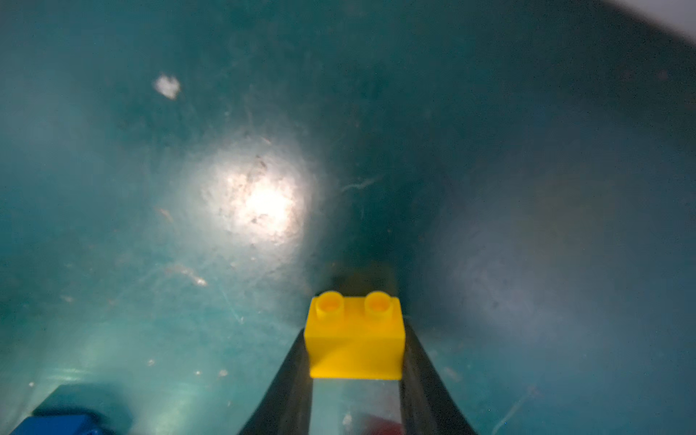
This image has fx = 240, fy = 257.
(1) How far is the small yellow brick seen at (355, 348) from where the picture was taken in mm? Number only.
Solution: 78
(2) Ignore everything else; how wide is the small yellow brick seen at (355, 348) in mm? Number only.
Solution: 32
